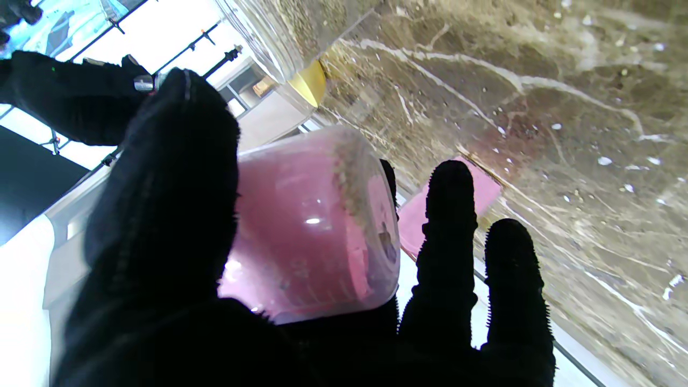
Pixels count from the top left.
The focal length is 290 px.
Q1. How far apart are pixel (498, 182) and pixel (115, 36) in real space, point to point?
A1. Around 2.098 m.

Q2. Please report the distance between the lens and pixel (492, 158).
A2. Roughly 0.245 m.

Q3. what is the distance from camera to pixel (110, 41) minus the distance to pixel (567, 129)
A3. The gap is 1.407 m.

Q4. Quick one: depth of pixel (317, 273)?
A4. The depth is 0.088 m.

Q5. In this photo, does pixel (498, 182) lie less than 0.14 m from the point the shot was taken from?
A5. No

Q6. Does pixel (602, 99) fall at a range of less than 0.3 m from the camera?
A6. Yes

